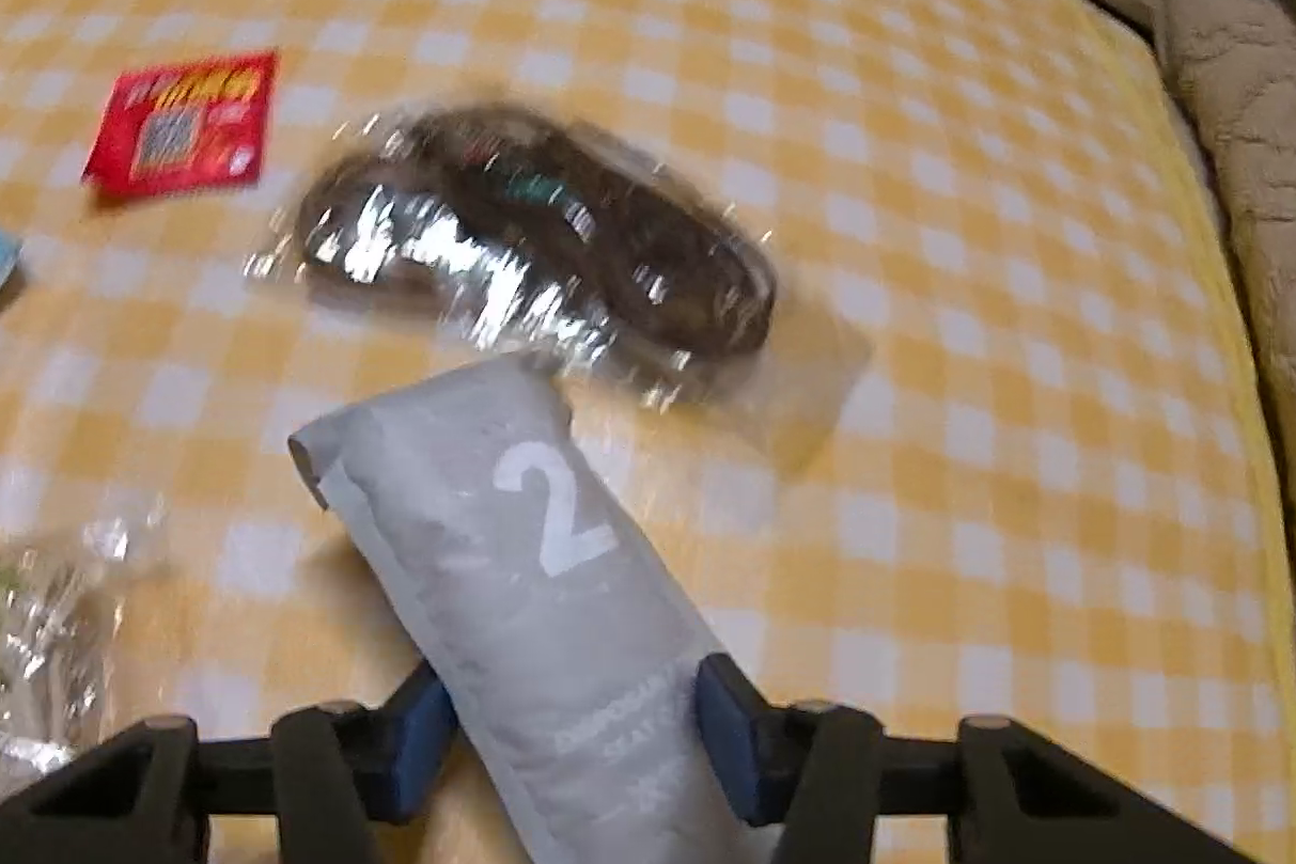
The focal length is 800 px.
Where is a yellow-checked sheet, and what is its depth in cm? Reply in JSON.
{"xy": [1037, 514], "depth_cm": 22.6}
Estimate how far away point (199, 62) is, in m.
0.246
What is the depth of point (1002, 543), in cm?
21.9
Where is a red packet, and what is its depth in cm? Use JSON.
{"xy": [177, 128], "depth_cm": 22.9}
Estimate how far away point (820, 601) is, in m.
0.201
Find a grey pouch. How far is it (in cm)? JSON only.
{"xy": [563, 640], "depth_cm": 13.0}
